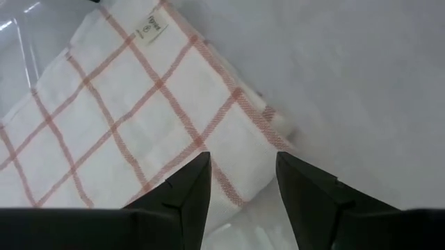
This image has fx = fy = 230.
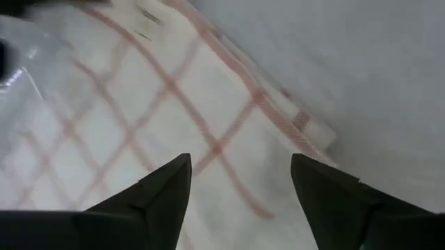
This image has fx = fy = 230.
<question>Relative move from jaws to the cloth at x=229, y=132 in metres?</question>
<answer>0.007 meters left, 0.002 meters up, 0.042 meters forward.</answer>
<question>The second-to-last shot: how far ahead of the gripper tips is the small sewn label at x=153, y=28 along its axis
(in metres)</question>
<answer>Around 0.126 meters.</answer>
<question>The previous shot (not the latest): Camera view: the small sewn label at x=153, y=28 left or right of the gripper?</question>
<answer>Left.</answer>
